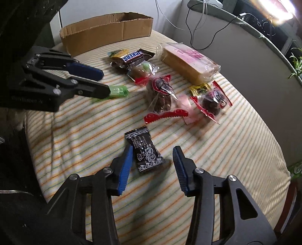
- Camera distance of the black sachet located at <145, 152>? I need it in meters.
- approximately 0.117 metres
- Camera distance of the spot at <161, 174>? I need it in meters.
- approximately 0.117 metres
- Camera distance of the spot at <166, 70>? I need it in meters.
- approximately 0.207 metres
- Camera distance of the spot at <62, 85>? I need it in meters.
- approximately 0.079 metres
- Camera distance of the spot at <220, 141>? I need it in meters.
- approximately 0.147 metres
